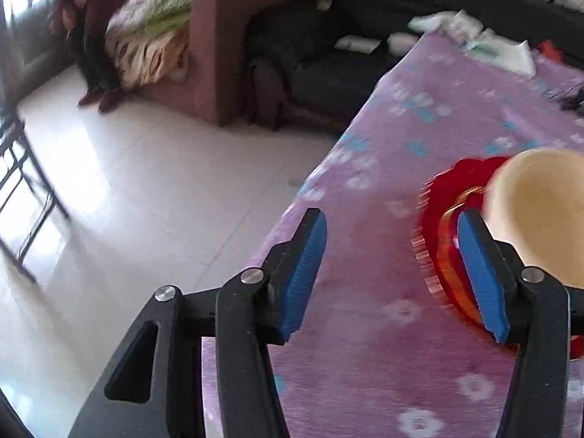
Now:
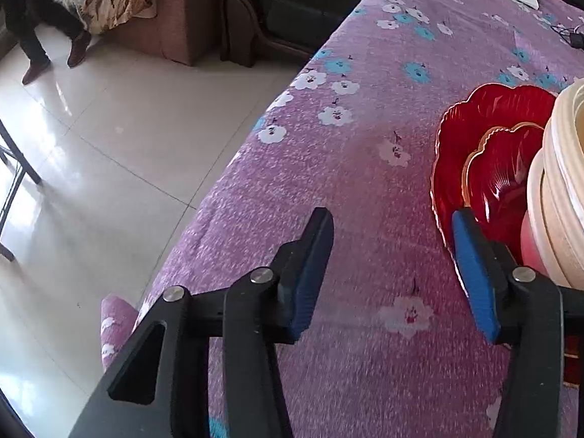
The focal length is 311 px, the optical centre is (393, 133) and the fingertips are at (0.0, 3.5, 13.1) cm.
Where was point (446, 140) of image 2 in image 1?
[432, 197]
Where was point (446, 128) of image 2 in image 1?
[433, 190]
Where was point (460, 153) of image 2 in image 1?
[442, 207]
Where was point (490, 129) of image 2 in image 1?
[468, 189]
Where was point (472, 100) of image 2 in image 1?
[453, 170]
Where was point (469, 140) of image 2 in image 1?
[449, 198]
